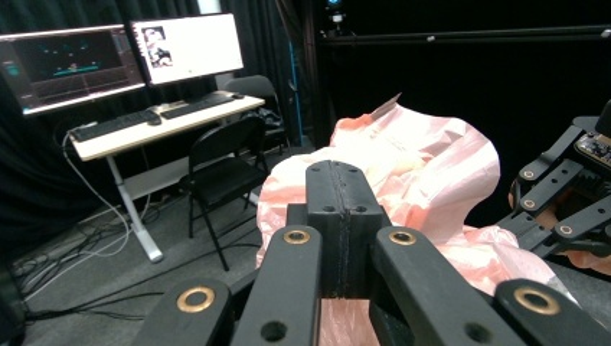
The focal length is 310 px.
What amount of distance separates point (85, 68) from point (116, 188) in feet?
2.51

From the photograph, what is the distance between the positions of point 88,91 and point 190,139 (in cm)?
64.6

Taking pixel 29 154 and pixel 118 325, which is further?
pixel 29 154

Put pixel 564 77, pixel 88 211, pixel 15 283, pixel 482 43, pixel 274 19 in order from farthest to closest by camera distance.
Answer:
1. pixel 274 19
2. pixel 88 211
3. pixel 15 283
4. pixel 482 43
5. pixel 564 77

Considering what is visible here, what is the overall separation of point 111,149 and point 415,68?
4.717ft

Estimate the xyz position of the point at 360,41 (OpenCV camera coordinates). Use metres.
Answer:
(0.267, -0.632, 1.493)

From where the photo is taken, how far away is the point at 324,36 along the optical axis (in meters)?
1.61

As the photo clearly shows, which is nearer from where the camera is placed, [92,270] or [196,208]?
[92,270]

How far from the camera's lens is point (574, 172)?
0.627 feet

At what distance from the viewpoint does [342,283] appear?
3.45 inches

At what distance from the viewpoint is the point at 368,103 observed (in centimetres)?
165.8

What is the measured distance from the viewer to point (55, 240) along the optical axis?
78.26 inches

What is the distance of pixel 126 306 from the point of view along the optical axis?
154.7cm

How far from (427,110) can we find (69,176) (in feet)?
6.85

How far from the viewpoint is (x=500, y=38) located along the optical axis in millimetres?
1059

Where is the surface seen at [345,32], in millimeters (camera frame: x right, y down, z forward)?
(201, -710, 1574)

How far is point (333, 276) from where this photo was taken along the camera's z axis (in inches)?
3.43

